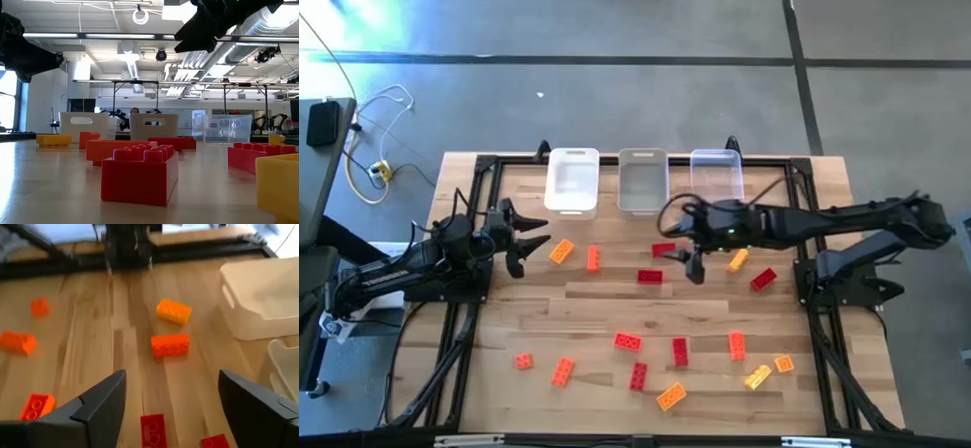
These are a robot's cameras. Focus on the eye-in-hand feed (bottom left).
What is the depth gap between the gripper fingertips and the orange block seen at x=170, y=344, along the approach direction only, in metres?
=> Roughly 0.237 metres.
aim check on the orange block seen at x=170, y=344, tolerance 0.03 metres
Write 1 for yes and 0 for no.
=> 0
